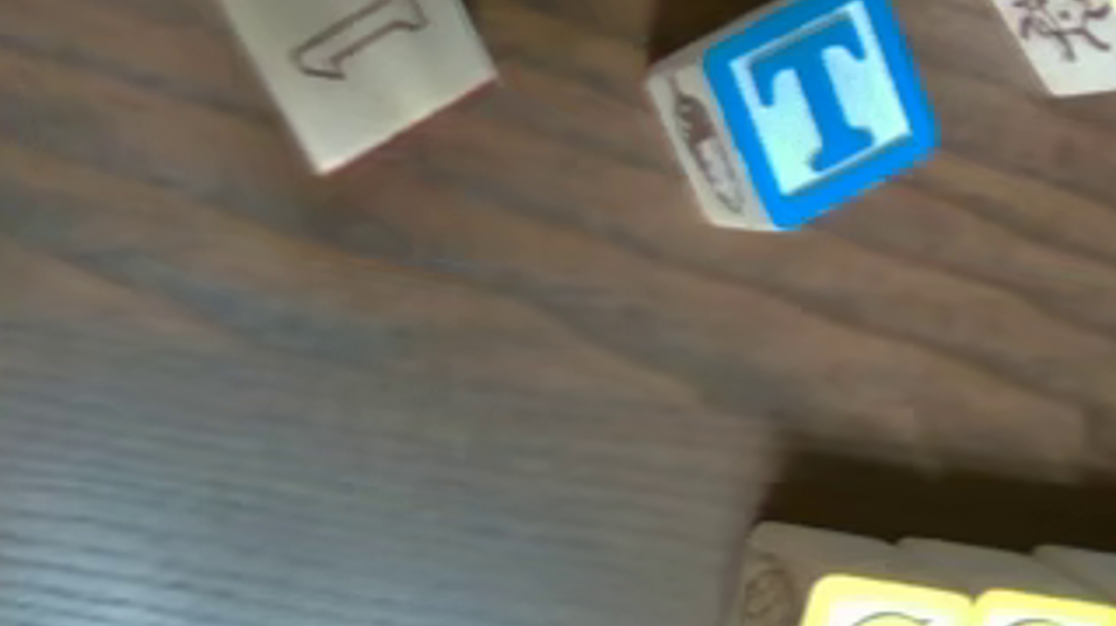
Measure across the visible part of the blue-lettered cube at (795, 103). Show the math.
Real span ~ 3.1 cm
Edges: (751, 15), (843, 199)
Apparent span = sqrt((843 - 751)**2 + (199 - 15)**2) = 206 px
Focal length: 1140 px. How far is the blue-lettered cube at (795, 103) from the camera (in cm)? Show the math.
Depth = focal length * real span / apparent span = 1140 * 3.1 / 206 = 17.2 cm
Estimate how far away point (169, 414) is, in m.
0.199
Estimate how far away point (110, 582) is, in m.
0.204
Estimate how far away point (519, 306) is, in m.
0.203
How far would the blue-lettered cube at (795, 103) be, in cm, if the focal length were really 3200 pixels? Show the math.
Depth = focal length * real span / apparent span = 3200 * 3.1 / 206 = 48.2 cm
